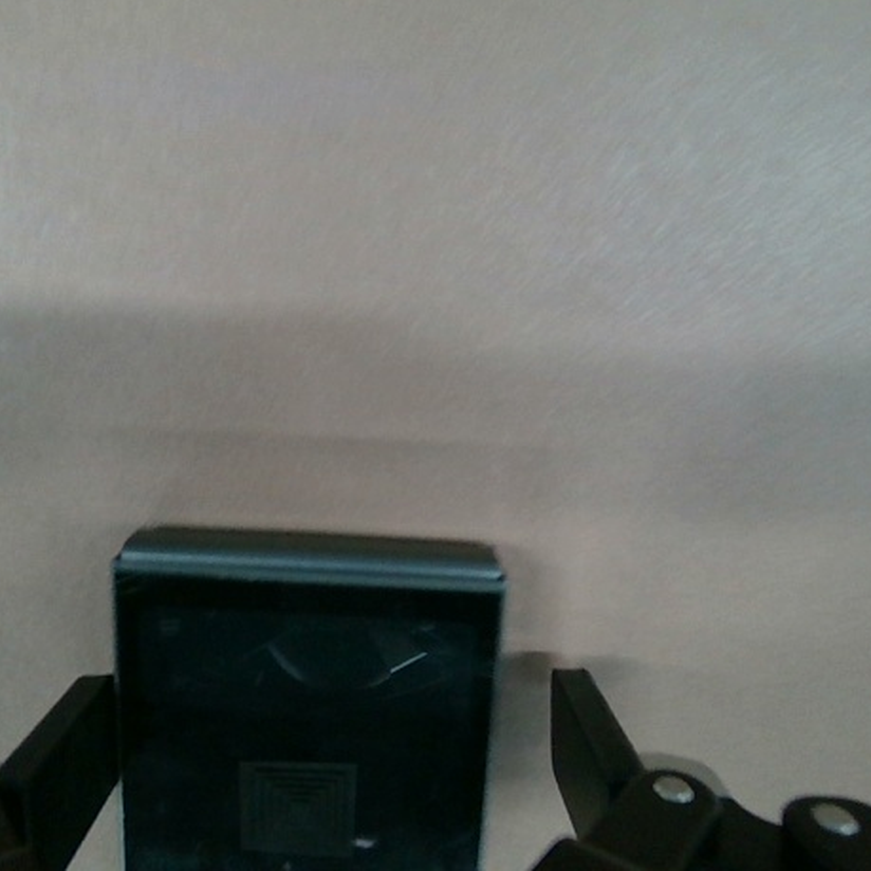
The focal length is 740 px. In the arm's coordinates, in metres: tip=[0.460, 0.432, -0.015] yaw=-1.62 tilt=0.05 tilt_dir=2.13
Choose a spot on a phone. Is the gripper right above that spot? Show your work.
Phone: at (308, 722)
Spot straight below the gripper: (335, 685)
Error right in the picture ≈ -0.002 m
Error up in the picture ≈ 0.008 m, after correcting for the viewing angle (in raw pixels, the point is below the landing spot)
Picture right, in the arm's axes = (cos(yaw), sin(yaw)) = (cos(-1.62), sin(-1.62)) = (-0.049, -0.999)
Picture up, in the arm's axes = (-sin(yaw), cos(yaw)) = (0.999, -0.049)
Move = error right × picture right + error up × picture up = -0.002 × (-0.049, -0.999) + 0.008 × (0.999, -0.049) = (0.008, 0.002) m
New position = tip + move = (0.460, 0.432) + (0.008, 0.002) = (0.468, 0.434) m
Distance to move = √(0.008² + 0.002²) = 0.008 m
Lined up (within 0.02 m)? 0.008 < 0.02, so yes
